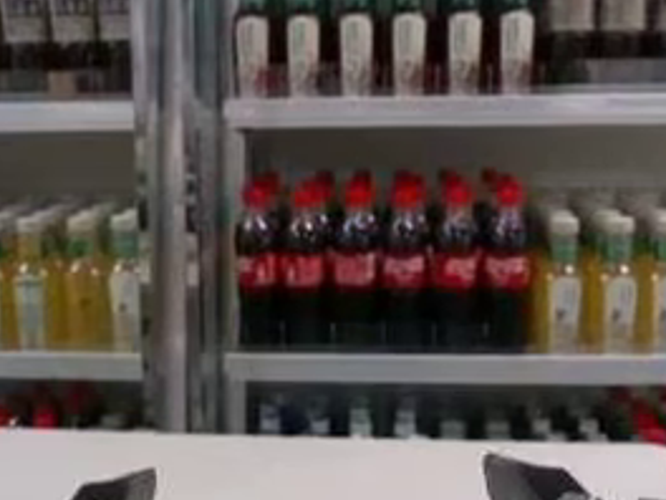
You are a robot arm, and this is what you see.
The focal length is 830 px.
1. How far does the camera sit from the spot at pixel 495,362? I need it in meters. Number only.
1.143
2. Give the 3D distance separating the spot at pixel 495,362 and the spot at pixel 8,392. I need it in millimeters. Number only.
805
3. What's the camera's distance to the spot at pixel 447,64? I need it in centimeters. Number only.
117.5
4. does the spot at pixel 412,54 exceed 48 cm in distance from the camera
yes
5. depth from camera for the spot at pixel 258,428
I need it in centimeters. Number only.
133.4
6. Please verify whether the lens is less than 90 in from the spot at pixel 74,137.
yes
